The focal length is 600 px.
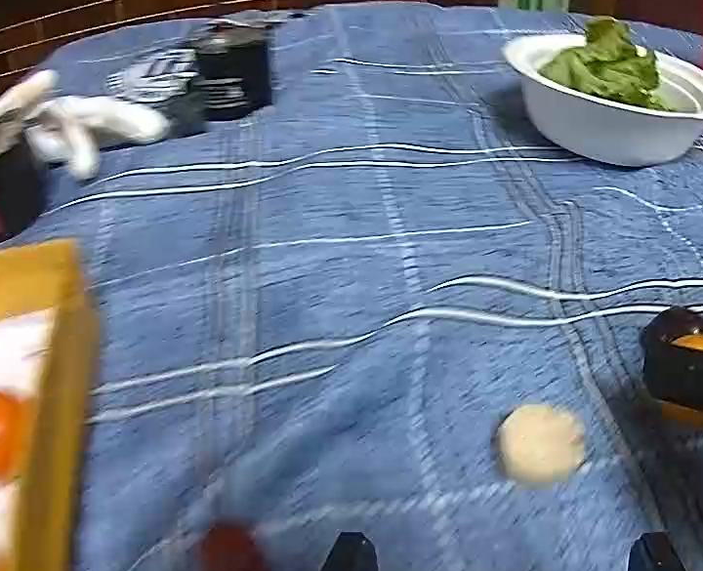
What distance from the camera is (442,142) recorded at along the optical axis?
0.36 metres

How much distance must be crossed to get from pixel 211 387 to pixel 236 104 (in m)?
0.24

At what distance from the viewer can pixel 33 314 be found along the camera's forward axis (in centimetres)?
25.2

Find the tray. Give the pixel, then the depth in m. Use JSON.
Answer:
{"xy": [48, 436], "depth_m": 0.179}

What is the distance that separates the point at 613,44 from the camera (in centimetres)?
34.1

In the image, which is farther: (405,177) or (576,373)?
(405,177)

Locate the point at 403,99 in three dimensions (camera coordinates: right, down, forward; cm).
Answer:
(3.2, -13.3, 41.3)

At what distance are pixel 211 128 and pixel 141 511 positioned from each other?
27.1 cm

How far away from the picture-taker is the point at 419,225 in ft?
0.97

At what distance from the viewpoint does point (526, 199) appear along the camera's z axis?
12.28 inches

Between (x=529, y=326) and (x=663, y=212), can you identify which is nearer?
(x=529, y=326)

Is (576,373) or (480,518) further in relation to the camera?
(576,373)

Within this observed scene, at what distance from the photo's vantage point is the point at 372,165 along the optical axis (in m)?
0.34

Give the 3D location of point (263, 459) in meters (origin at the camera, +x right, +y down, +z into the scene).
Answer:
(-0.029, 0.052, 0.180)

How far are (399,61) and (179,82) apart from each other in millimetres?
178

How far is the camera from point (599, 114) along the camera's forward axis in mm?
308

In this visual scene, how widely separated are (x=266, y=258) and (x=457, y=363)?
109 mm

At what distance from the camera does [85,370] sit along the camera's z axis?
223mm
